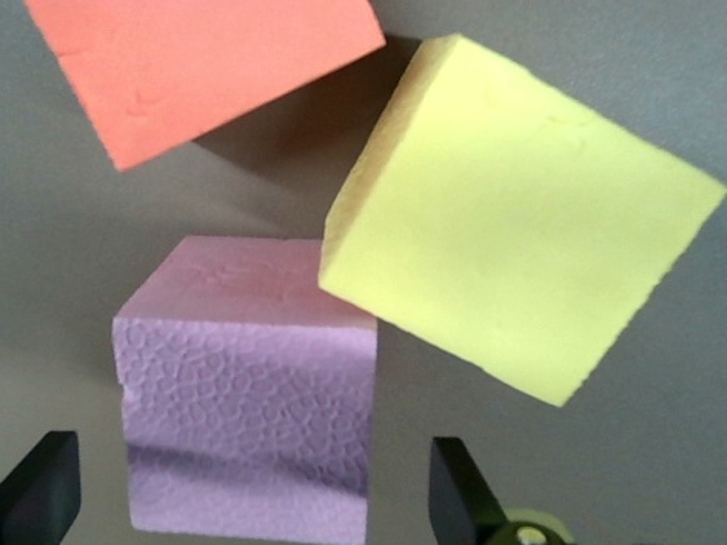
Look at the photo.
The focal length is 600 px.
### is the pale purple block thinner than 1 inch across
No

### Report the longest visible dimension of the pale purple block. A rough figure will do.
Estimated 3 inches.

